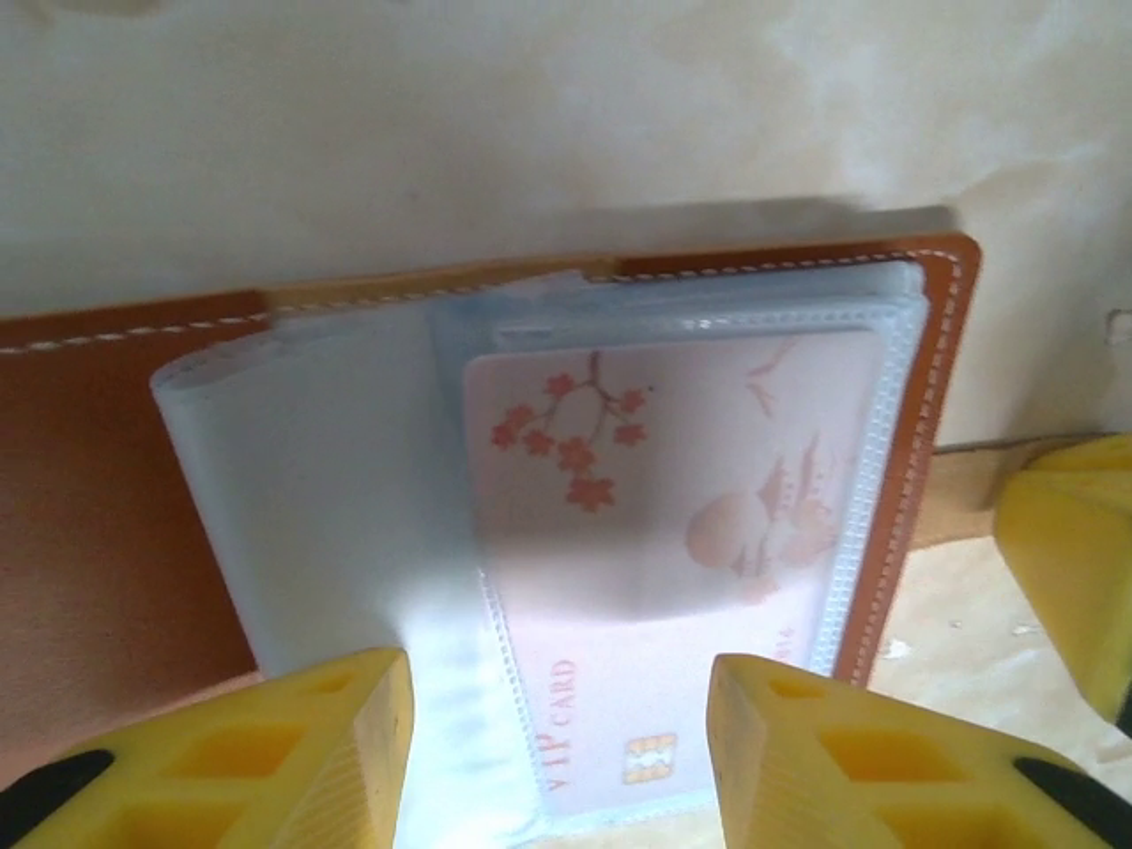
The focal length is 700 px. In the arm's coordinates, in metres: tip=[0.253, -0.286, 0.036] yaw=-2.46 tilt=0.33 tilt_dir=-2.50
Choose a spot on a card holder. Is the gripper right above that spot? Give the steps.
Card holder: at (108, 515)
Where the gripper would land: (541, 642)
Offset right in the image: about -0.053 m
Offset up in the image: about 0.024 m
Image right, in the arm's axes = (cos(yaw), sin(yaw)) = (cos(-2.46), sin(-2.46)) = (-0.777, -0.630)
Image up, in the arm's axes = (-sin(yaw), cos(yaw)) = (0.630, -0.777)
Move = offset right * image right + offset up * image up = -0.053 * (-0.777, -0.630) + 0.024 * (0.630, -0.777) = (0.056, 0.015) m
New position = tip + move = (0.253, -0.286) + (0.056, 0.015) = (0.309, -0.271) m
Length of the move = sqrt(0.056^2 + 0.015^2) = 0.058 m
Lined up (within 0.02 m)? 0.058 >= 0.02, so no
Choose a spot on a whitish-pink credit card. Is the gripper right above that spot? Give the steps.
Whitish-pink credit card: at (690, 515)
Where the gripper would land: (541, 642)
Offset right in the image: about 0.020 m
Offset up in the image: about 0.018 m
Image right, in the arm's axes = (cos(yaw), sin(yaw)) = (cos(-2.46), sin(-2.46)) = (-0.777, -0.630)
Image up, in the arm's axes = (-sin(yaw), cos(yaw)) = (0.630, -0.777)
Move = offset right * image right + offset up * image up = 0.020 * (-0.777, -0.630) + 0.018 * (0.630, -0.777) = (-0.004, -0.027) m
New position = tip + move = (0.253, -0.286) + (-0.004, -0.027) = (0.249, -0.313) m
Length of the move = sqrt((-0.004)^2 + (-0.027)^2) = 0.027 m
Lined up (within 0.02 m)? 0.027 >= 0.02, so no
